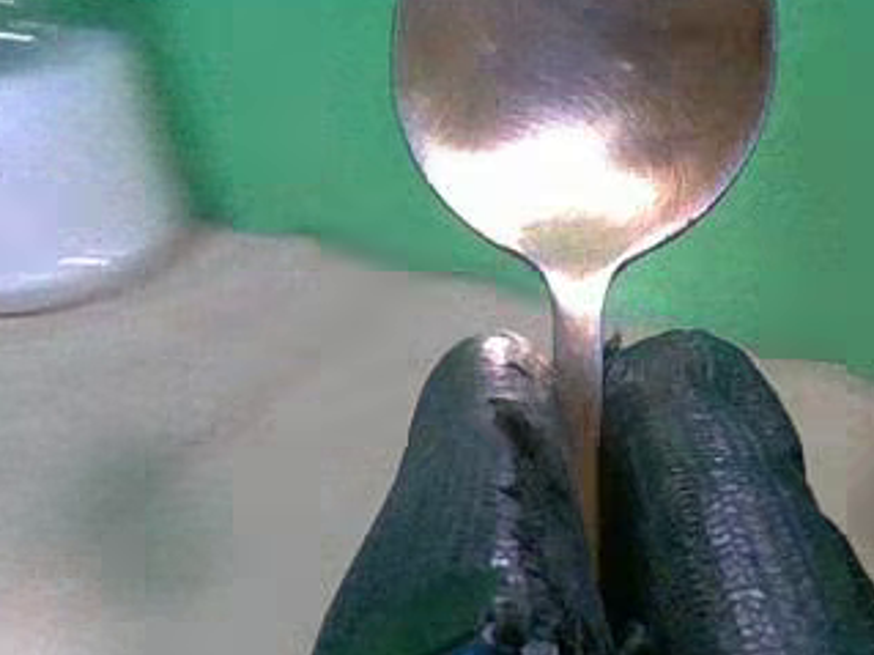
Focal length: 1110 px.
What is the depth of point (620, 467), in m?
0.08
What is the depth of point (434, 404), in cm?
8.9
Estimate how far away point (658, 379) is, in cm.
9.0
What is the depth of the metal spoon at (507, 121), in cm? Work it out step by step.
Actual size ≈ 3.7 cm
Edges: (394, 78), (717, 202)
Size in the image = √((717 − 394)² + (202 − 78)²) = 346 px
Depth = focal length × actual size ÷ size in the image = 1110 × 3.7 ÷ 346 = 11.9 cm
